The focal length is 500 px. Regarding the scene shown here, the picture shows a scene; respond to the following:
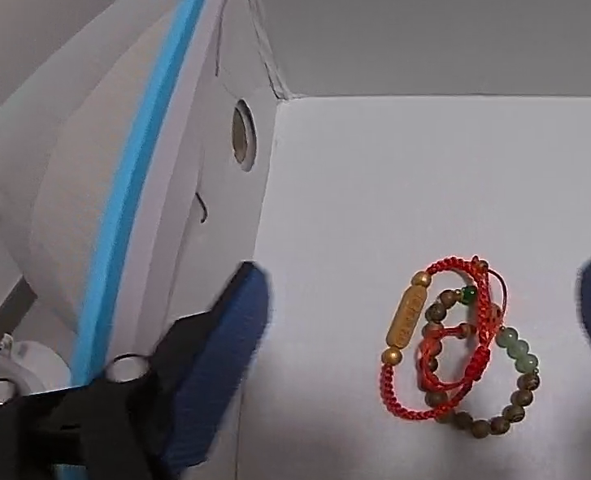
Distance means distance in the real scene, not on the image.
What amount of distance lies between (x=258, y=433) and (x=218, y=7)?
0.177m

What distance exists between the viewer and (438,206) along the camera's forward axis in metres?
0.242

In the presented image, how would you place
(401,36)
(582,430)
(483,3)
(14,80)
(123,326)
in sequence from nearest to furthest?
1. (123,326)
2. (582,430)
3. (483,3)
4. (401,36)
5. (14,80)

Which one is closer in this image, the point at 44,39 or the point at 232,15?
the point at 232,15

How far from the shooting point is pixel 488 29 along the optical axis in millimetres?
222

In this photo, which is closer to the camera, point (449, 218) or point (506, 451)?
point (506, 451)

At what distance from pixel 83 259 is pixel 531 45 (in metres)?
0.285

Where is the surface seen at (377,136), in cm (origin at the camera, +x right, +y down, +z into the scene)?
(4.4, -5.6, 26.6)

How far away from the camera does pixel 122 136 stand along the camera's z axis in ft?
0.979

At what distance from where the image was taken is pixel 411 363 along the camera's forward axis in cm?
21.1

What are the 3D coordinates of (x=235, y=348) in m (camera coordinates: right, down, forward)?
(-0.013, 0.022, 0.102)

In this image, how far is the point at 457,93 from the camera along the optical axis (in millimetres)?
267

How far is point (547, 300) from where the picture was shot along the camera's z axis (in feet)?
0.689

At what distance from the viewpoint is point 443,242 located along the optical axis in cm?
23.3

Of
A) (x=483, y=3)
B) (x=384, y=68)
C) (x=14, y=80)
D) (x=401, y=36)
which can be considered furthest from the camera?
(x=14, y=80)

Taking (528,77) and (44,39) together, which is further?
(44,39)

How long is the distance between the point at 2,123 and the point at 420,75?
0.367m

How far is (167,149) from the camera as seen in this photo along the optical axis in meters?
0.148

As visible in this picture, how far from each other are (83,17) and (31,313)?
0.578 metres

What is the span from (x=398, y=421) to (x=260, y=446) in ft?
0.201

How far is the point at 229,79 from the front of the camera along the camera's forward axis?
21.1 cm

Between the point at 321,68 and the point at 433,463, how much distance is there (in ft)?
0.676

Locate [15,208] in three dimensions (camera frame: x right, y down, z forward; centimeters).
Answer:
(-21.5, -1.3, 33.8)
